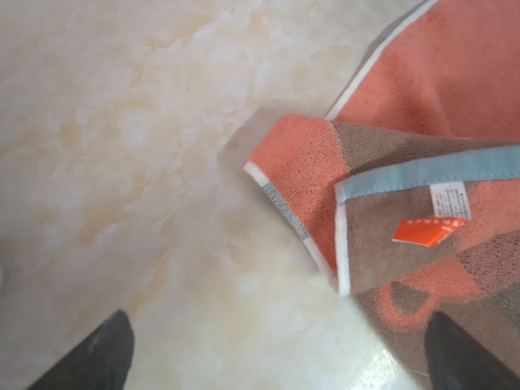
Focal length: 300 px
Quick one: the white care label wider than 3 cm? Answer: No
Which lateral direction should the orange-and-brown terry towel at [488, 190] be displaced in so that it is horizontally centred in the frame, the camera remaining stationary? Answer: Left
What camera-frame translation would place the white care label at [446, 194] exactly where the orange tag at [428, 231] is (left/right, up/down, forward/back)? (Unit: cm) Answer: Left 1.0 cm, then down 1.7 cm, then back 0.2 cm
